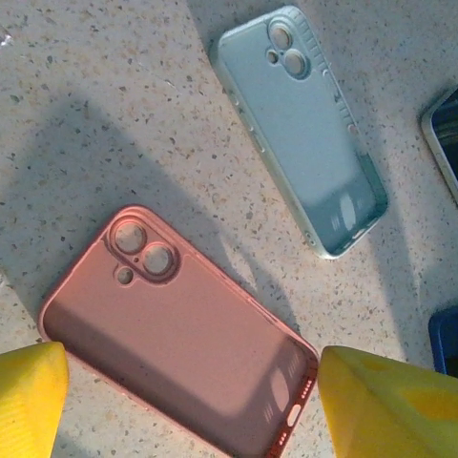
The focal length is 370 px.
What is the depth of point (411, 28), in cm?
29.7
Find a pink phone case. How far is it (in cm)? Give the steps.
Location: (187, 343)
Endpoints: (144, 405), (230, 279)
Size in the image = sqrt((230 - 144)^2 + (405 - 279)^2) = 153 px
Actual size ≈ 7.5 cm
Distance from the camera = focal length * actual size / size in the image = 370 * 7.5 / 153 = 18.1 cm
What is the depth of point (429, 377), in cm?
7.2
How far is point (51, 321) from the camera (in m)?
0.162
